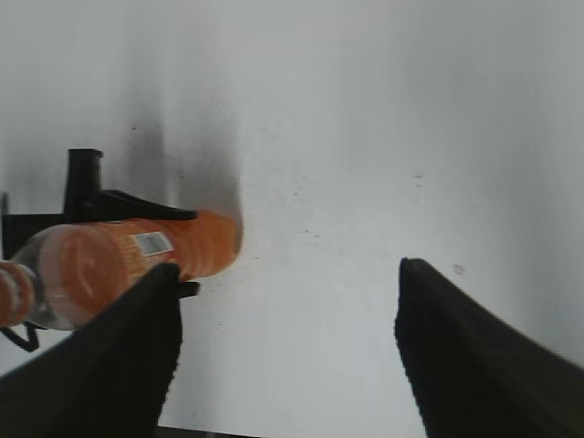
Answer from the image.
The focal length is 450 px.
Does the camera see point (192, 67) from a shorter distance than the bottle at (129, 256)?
no
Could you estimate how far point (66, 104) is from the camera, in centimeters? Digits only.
45.7
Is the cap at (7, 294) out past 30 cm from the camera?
no
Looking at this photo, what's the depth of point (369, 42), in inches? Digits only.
15.2
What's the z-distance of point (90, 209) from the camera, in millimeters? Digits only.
325
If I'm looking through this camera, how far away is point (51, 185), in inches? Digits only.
18.3
